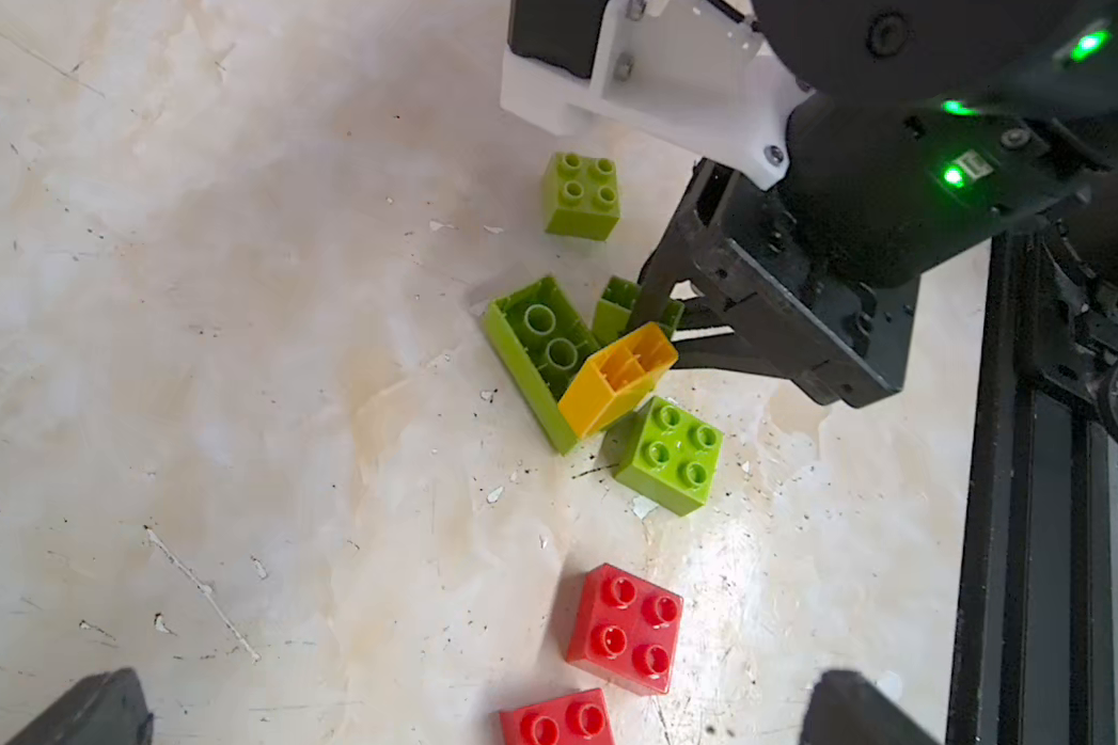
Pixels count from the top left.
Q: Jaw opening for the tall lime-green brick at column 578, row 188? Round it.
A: approx. 4 cm
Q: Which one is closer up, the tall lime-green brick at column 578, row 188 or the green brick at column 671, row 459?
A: the green brick
